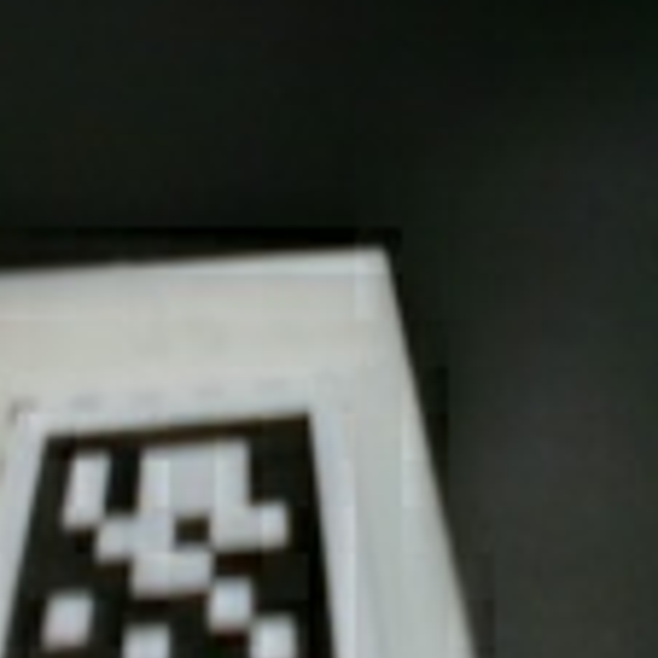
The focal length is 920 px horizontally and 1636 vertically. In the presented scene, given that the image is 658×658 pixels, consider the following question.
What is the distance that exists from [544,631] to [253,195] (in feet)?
0.14

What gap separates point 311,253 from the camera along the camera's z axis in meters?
0.09

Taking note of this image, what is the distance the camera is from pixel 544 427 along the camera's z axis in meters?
0.09

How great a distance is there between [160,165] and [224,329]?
10mm

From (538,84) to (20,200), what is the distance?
0.05 metres

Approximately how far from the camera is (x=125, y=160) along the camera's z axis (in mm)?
83

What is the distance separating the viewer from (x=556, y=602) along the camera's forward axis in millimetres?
98

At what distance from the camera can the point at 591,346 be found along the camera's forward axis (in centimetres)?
9.2

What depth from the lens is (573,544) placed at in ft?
0.32

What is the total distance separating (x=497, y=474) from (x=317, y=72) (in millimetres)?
30

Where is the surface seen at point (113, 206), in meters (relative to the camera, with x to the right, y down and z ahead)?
(-0.020, -0.006, 0.084)

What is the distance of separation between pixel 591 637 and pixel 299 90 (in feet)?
0.15

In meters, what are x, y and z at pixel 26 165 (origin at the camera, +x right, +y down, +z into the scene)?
(-0.027, -0.008, 0.082)

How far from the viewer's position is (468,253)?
8.8cm

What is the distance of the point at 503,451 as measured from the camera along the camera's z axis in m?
0.09

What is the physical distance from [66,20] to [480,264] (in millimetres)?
40

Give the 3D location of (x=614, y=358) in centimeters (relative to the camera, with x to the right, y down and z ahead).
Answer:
(2.8, 0.2, 9.2)

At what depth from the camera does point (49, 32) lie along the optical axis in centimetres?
8.0
